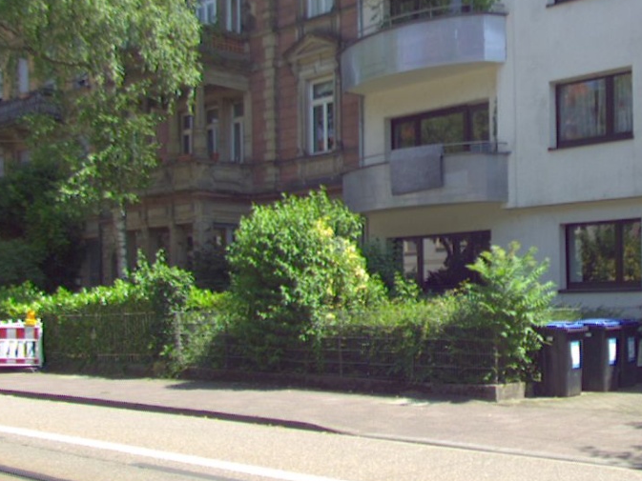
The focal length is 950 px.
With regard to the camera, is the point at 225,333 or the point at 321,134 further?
the point at 321,134

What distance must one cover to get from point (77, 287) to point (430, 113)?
55.3 feet

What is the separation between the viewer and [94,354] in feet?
69.7

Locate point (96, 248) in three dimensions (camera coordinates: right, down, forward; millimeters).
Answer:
(-7362, 273, 32925)

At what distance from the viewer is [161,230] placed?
88.1 feet

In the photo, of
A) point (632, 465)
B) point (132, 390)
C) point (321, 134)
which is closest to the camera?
point (632, 465)

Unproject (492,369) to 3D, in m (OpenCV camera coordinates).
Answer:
(2.48, 1.79, 13.43)

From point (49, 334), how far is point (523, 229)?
11.1m

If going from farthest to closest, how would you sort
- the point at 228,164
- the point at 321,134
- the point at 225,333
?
1. the point at 228,164
2. the point at 321,134
3. the point at 225,333

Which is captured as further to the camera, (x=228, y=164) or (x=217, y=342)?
(x=228, y=164)

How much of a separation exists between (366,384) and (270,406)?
159 cm

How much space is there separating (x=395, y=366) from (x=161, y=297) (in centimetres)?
645

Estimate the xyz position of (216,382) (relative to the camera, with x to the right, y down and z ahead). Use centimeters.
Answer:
(-192, 259, 1803)

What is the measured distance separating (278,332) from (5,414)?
465cm

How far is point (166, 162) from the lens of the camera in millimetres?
29914

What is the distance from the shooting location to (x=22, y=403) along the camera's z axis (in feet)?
57.7

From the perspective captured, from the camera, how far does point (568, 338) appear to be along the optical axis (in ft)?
43.7

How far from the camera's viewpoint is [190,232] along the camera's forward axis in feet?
85.3

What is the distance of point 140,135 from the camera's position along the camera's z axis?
83.6 feet

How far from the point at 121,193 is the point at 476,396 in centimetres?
1413

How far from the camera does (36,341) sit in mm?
22646

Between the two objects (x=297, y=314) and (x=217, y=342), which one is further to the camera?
(x=217, y=342)

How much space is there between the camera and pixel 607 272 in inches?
862
